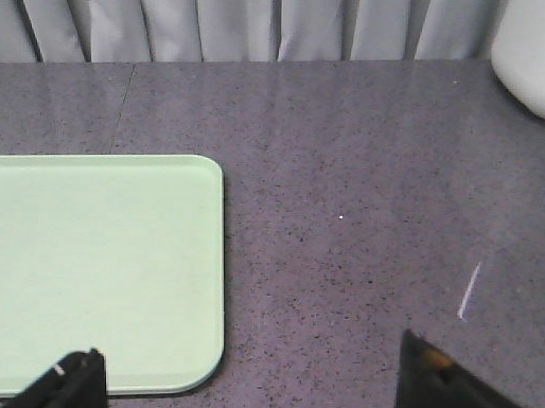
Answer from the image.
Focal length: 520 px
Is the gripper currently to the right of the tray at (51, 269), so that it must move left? yes
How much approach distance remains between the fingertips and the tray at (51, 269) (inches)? 11.3 in
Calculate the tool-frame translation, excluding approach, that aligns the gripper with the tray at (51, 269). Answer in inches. left by 6.1 in and down by 3.8 in
